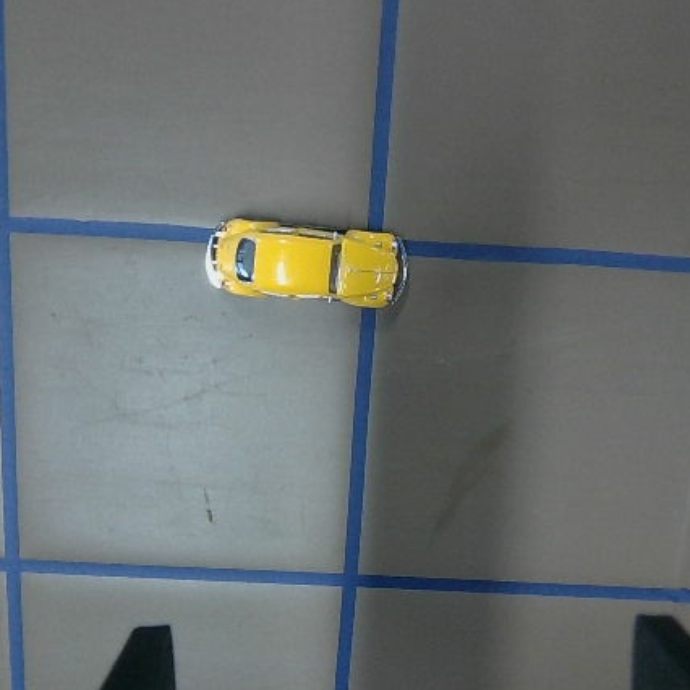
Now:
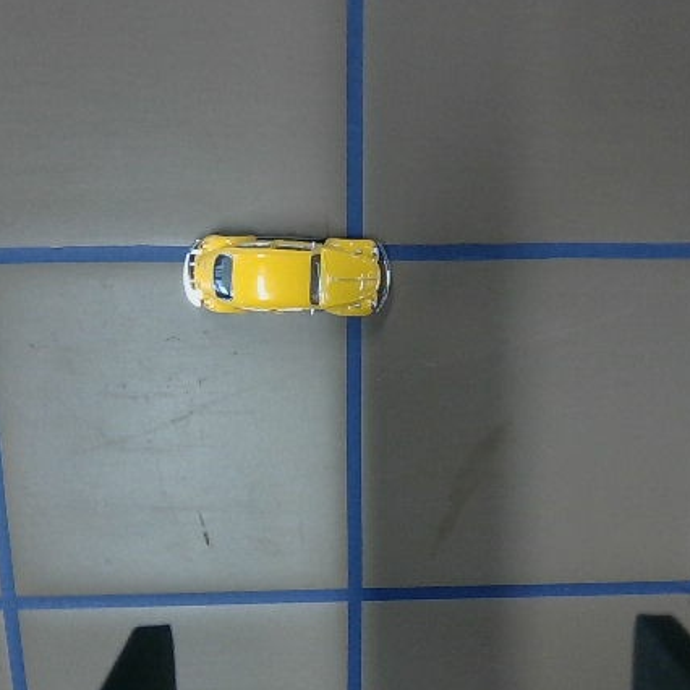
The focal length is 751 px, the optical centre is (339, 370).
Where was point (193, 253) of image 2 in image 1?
[217, 235]
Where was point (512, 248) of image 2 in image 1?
[527, 252]
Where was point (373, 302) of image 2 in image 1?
[389, 294]
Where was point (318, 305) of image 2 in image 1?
[335, 294]
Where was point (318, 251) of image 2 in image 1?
[339, 242]
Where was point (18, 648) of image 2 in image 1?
[18, 611]
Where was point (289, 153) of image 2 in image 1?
[316, 144]
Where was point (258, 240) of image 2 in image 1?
[281, 227]
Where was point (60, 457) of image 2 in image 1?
[73, 426]
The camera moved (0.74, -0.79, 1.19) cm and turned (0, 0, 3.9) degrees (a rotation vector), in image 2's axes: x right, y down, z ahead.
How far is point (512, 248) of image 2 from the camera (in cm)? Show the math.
Match in image 1: (527, 252)
Lens distortion: small
With the camera's turn undone = (527, 252) rotated by (0, 0, -3.9) degrees = (519, 239)
Shift in y = 239 − 248 = -9 px, too small to triangulate
Depth ≈ 48.1 cm
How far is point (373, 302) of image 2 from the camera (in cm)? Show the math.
Match in image 1: (389, 294)
Lens distortion: small
With the camera's turn undone = (389, 294) rotated by (0, 0, -3.9) degrees = (384, 291)
Shift in x = 384 − 373 = 11 px
Pixels from centre = 384 − 339 = 45 px
Depth = (focal length × move right − pixels from centre × move ahead) ÷ shift = (751 × 0.74 − 45 × 1.19) ÷ 11 = (555.74 − 53.55) ÷ 11 = 502.19 ÷ 11 = 45.7 cm
